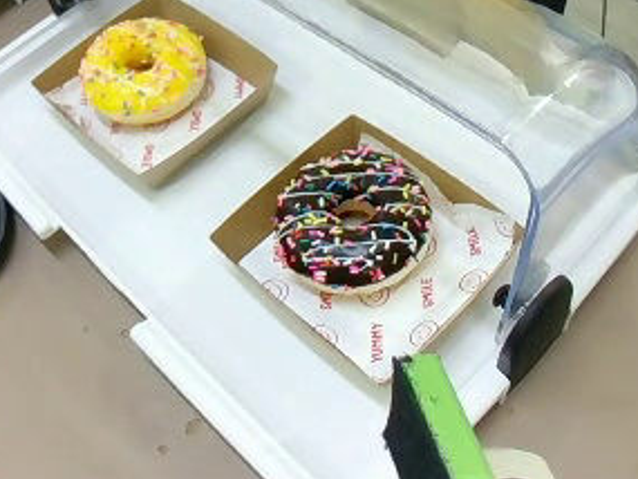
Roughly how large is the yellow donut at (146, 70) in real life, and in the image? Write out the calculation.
Physical size ≈ 8.7 cm
Opposite edges: (82, 80), (204, 62)
Size in the image = √((204 - 82)² + (80 - 62)²) = 123 px
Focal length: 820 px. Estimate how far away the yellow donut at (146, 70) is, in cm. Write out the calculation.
Distance = focal length × physical size / size in the image = 820 × 8.7 / 123 = 58.0 cm
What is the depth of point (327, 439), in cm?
42.4
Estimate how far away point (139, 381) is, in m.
0.489
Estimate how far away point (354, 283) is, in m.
0.454
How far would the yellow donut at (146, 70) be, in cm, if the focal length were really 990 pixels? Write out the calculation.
Distance = focal length × physical size / size in the image = 990 × 8.7 / 123 = 70.0 cm
